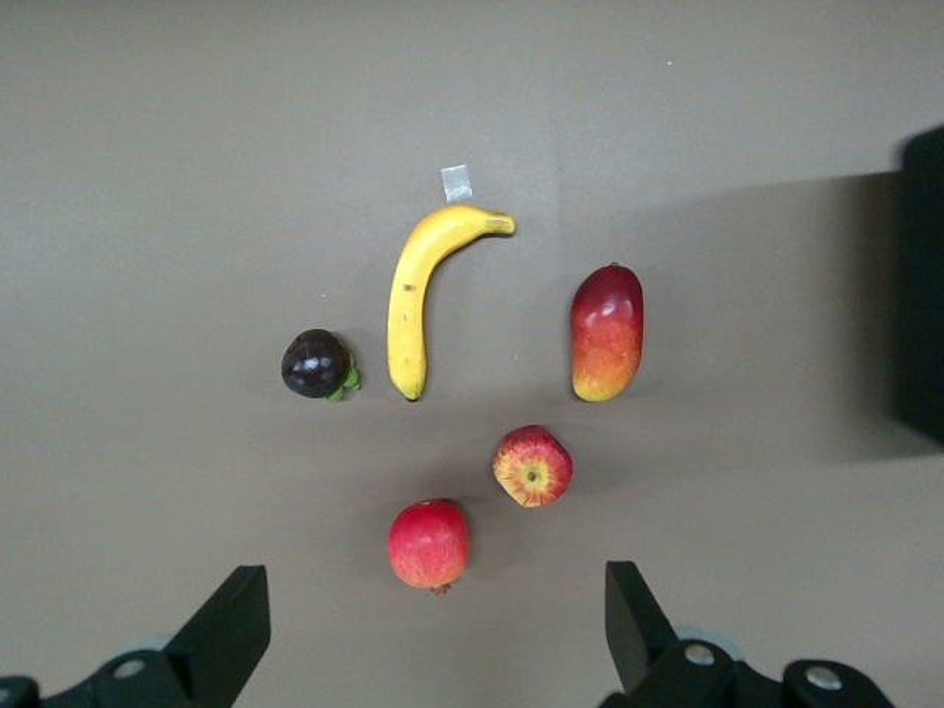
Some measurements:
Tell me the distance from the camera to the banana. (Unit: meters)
Roughly 0.506 m
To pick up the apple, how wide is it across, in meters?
Roughly 0.065 m
